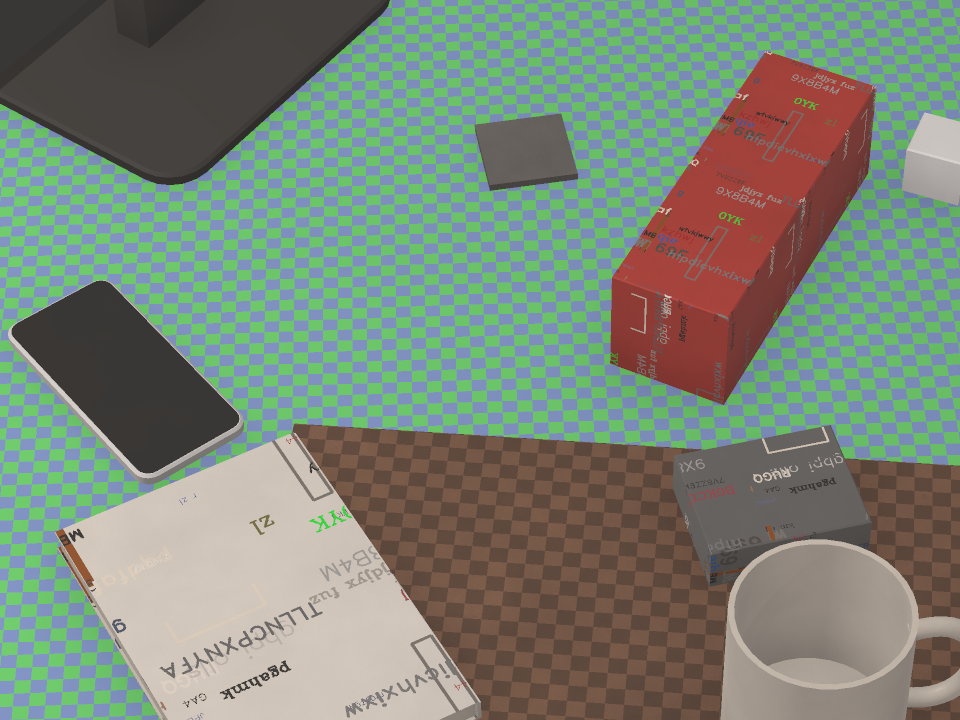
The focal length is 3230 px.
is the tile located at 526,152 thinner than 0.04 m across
no
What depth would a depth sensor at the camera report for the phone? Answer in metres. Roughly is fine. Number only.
1.8
